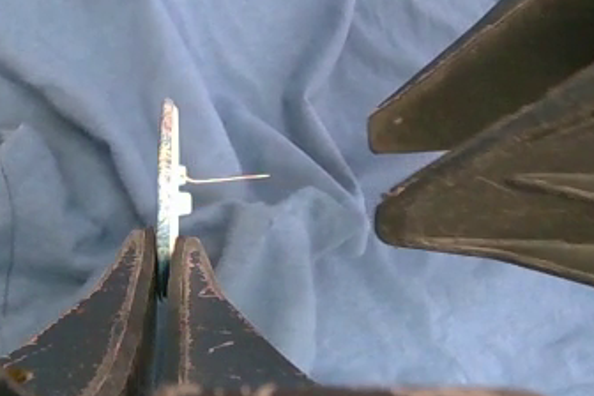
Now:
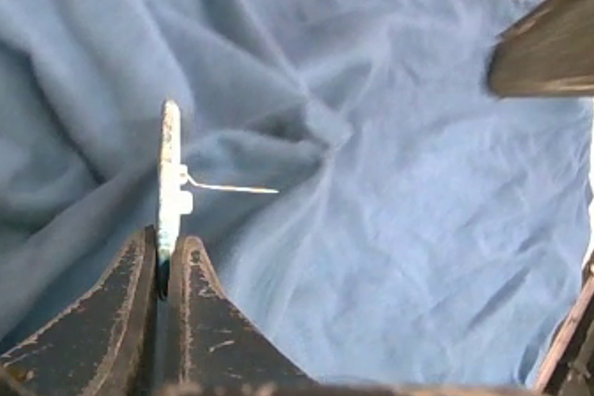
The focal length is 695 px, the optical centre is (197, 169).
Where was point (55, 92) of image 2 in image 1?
[129, 177]
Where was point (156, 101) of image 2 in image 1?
[211, 192]
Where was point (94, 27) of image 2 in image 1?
hidden
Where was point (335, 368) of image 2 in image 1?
out of view
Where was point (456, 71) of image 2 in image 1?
hidden
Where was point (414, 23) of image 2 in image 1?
hidden
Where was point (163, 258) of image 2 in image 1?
on the gripper
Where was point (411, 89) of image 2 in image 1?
hidden
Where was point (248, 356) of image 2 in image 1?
on the gripper
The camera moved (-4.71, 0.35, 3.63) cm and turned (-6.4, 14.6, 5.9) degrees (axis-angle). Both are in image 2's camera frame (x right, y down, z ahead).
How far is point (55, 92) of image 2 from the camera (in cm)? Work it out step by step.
Match in image 1: (129, 177)
Lens distortion: small
Corrected for the turn = (129, 177) rotated by (6.4, -14.6, -5.9) degrees = (-62, 114)
Parallax in x = -62 - 55 = -117 px
Pixels from centre = -62 - 197 = -259 px
Depth = (focal length * move right - pixels from centre * move ahead) / parallax = (695 * (-4.71) - (-259) * 3.63) / (-117) = (-3273.45 - (-940.17)) / (-117) = -2333.28 / (-117) = 19.9 cm
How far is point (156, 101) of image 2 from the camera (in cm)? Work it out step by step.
Match in image 1: (211, 192)
Lens distortion: small
Corrected for the turn = (211, 192) rotated by (6.4, -14.6, -5.9) degrees = (29, 121)
Parallax in x = 29 - 156 = -127 px
Pixels from centre = 29 - 197 = -168 px
Depth = (focal length * move right - pixels from centre * move ahead) / parallax = (695 * (-4.71) - (-168) * 3.63) / (-127) = (-3273.45 - (-609.84)) / (-127) = -2663.61 / (-127) = 21.0 cm
